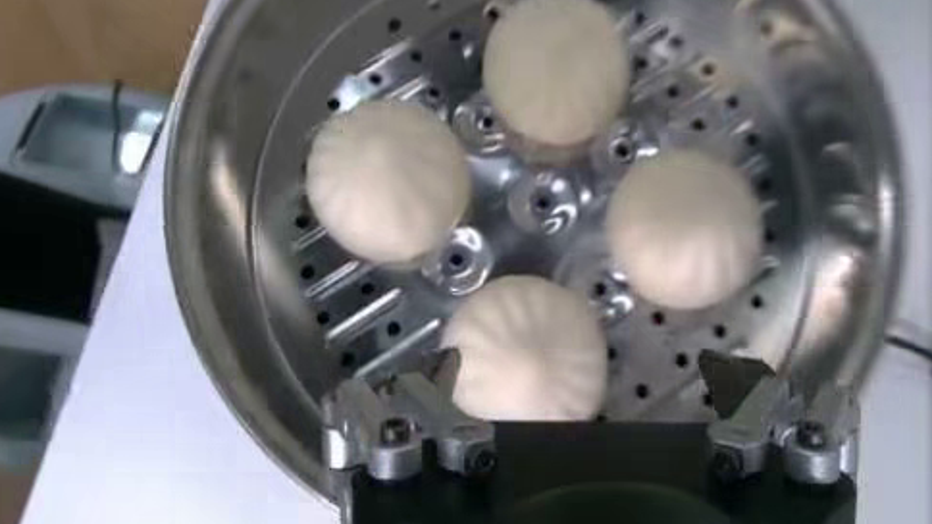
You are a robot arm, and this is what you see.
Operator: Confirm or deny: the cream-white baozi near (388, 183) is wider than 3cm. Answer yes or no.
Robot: Yes.
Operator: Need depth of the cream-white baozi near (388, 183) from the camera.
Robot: About 27.1cm.
